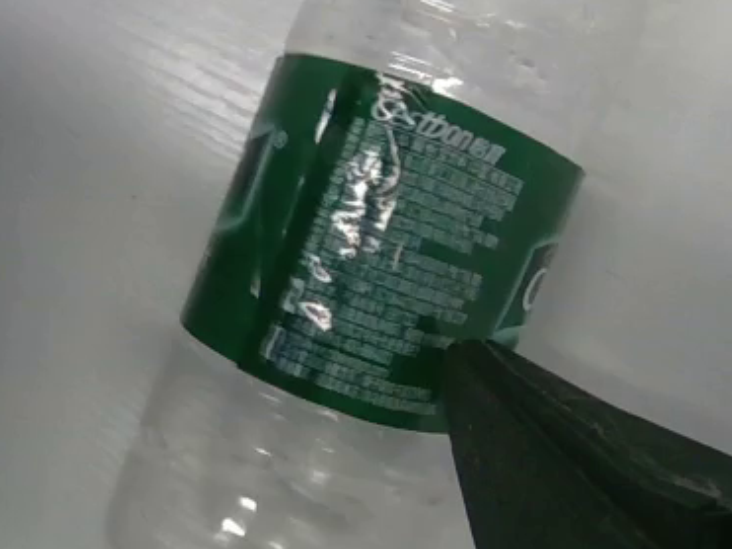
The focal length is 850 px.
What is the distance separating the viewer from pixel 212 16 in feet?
0.69

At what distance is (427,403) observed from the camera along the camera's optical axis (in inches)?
5.97

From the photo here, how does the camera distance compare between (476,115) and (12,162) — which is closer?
(476,115)

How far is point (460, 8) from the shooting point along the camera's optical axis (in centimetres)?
20.0

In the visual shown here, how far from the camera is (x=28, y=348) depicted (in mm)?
219

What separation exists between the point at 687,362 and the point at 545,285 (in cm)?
3.3

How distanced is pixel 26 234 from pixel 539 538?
0.16 meters

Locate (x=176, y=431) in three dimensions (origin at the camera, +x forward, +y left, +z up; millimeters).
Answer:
(214, 49, -40)

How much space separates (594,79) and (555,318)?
5.4cm

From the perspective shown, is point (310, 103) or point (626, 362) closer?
point (310, 103)

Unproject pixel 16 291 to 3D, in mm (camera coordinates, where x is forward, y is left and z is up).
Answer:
(219, 94, -5)

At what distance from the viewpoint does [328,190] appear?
0.14 meters

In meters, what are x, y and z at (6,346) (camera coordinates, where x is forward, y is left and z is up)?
(0.220, 0.098, -0.020)

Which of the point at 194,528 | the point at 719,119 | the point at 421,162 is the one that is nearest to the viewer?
the point at 421,162

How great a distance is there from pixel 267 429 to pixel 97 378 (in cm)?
4.7

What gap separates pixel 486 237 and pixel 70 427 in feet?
0.43

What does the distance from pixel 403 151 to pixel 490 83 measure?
0.07 m

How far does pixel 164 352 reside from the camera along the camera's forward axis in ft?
0.70

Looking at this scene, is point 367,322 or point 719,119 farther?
point 719,119

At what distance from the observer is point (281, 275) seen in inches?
5.72

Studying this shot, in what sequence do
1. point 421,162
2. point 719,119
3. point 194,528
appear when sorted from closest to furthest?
1. point 421,162
2. point 719,119
3. point 194,528

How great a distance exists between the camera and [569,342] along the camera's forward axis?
0.20m

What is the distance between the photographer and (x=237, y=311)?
14.8cm
